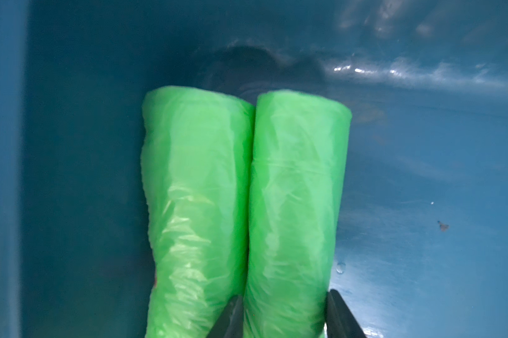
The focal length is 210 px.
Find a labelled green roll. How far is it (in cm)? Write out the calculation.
Position in the image: (195, 157)
Edges: (149, 218), (247, 221)
Span in pixels = √((247 − 149)² + (221 − 218)²) = 98 px
Real span ≈ 3.9 cm
Distance from the camera = focal length × real span ÷ span in pixels = 210 × 3.9 ÷ 98 = 8.4 cm
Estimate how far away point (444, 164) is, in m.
0.115
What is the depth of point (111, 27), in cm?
6.5
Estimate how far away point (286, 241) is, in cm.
7.7
